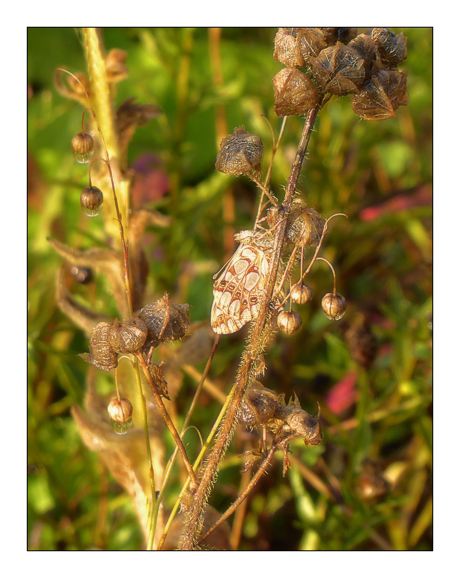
Prompt: check: width of the dried seed pod @ <381, 95> < 0.02 meters? Answer yes or no.
Response: yes

Prompt: what's the real distance the seed pod cluster at top @ <341, 69> to the dried seed pod @ <381, 95>
Response: roughly 0.009 meters

Prompt: The dried seed pod @ <381, 95>: how long?
Response: roughly 0.012 meters

Prompt: Let me know the length of the seed pod cluster at top @ <341, 69>.
Response: roughly 0.025 meters

